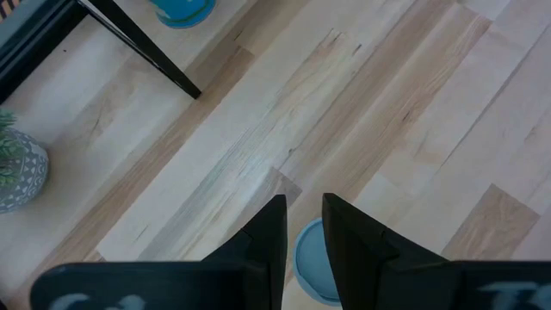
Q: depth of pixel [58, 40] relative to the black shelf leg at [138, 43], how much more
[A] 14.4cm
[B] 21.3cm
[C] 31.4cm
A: A
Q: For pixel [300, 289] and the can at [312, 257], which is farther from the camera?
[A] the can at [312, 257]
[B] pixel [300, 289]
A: B
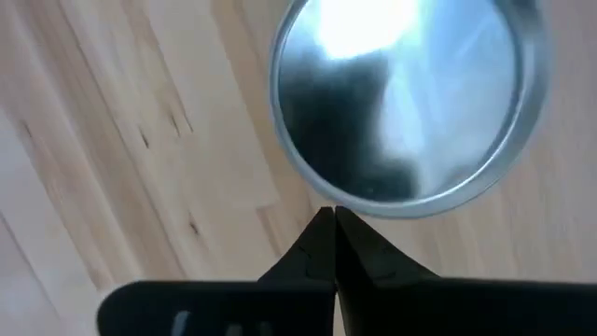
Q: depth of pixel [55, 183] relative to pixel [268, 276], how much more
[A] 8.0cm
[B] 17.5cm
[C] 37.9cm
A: B
